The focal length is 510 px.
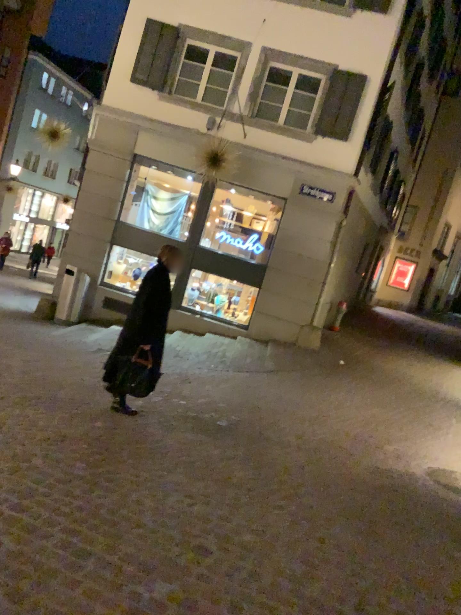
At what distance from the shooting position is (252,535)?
282 cm

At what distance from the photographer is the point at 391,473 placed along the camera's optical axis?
448 cm

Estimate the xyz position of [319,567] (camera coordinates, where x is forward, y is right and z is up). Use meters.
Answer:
(2.67, 0.47, -1.38)

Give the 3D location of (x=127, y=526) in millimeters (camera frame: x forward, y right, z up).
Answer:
(2621, -524, -1152)

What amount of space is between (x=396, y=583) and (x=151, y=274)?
2.86 metres

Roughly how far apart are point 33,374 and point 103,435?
4.78ft

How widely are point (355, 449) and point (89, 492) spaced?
285 cm

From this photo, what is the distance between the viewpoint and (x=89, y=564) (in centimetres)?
223

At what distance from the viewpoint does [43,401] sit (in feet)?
14.1

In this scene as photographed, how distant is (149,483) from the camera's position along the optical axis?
3.19 metres

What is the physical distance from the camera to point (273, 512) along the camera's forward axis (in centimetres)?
319

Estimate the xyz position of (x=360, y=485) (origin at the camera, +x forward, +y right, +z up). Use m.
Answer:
(4.00, 1.02, -1.44)

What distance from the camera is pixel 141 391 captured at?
4.53 metres

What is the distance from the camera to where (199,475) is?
3.49m

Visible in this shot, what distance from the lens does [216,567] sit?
2439mm
